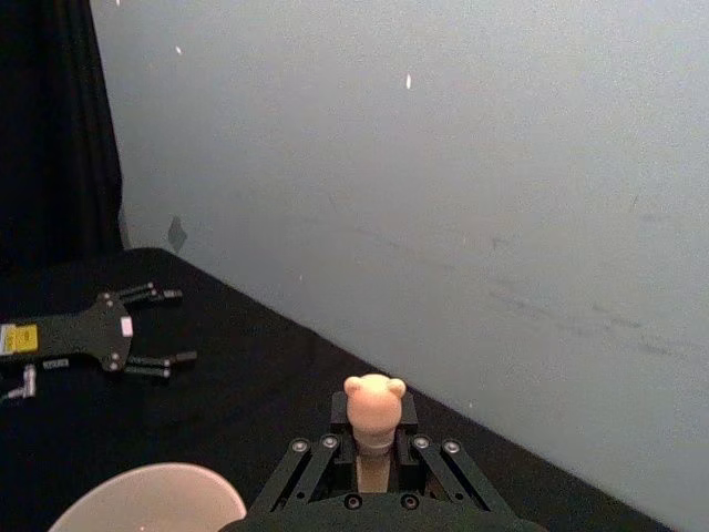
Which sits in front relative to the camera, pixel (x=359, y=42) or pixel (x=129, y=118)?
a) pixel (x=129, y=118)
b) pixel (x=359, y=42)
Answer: b
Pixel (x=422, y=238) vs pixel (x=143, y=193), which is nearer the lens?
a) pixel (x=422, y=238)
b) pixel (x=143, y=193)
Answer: a
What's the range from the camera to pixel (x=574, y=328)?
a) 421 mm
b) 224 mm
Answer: a
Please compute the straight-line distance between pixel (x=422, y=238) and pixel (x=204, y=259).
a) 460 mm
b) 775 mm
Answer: a
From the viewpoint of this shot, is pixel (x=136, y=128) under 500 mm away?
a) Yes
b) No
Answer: b
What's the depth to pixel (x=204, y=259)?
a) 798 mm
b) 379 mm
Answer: a
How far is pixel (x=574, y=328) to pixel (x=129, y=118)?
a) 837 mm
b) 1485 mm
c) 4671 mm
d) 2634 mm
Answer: a
